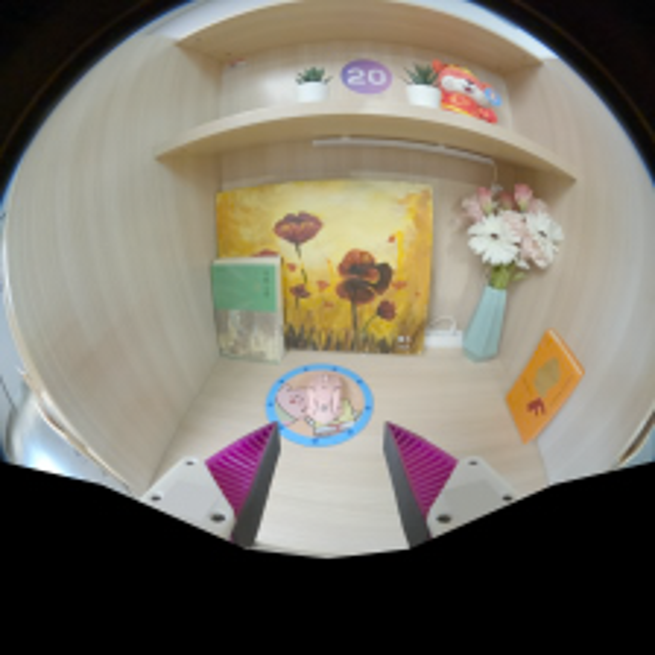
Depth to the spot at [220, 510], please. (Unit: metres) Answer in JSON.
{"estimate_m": 0.065}

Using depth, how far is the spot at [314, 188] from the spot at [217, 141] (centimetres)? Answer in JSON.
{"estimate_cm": 23.1}

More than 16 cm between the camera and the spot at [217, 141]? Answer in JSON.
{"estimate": true}

